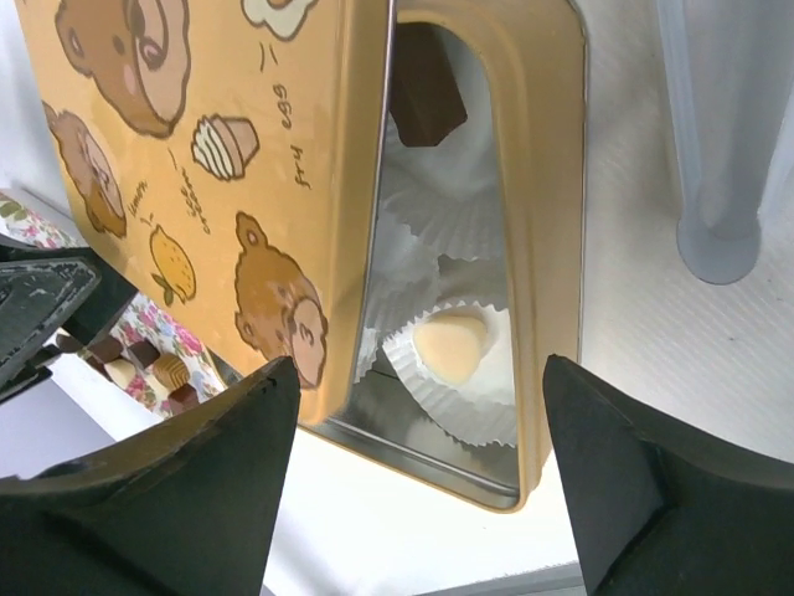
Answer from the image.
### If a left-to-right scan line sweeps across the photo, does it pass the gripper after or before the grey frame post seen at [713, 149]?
Before.

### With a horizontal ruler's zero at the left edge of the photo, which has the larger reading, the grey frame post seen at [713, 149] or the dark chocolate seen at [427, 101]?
The grey frame post.

